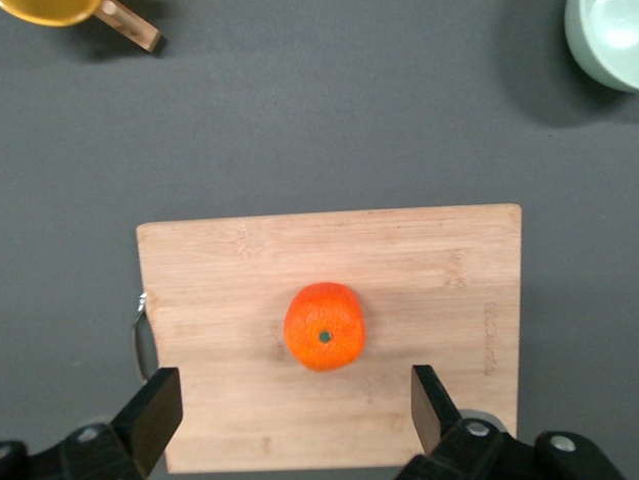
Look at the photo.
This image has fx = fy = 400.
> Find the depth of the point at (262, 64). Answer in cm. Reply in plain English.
The point at (262, 64) sits about 33.5 cm away.
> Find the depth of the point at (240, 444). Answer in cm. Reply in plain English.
The point at (240, 444) sits about 37.1 cm away.
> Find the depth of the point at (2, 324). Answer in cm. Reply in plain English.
The point at (2, 324) sits about 37.1 cm away.
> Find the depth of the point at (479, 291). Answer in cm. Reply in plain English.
The point at (479, 291) sits about 34.3 cm away.
